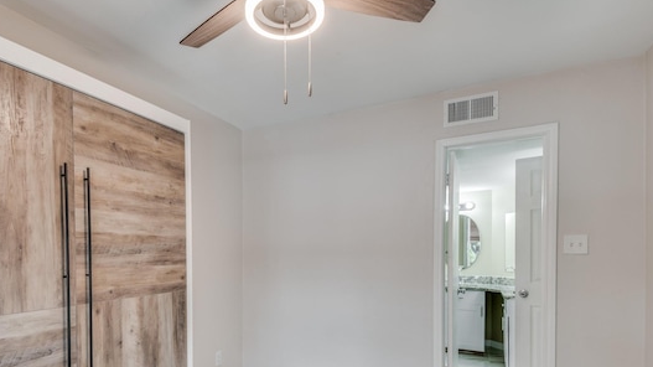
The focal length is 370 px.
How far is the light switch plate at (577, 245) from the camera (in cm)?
239.8
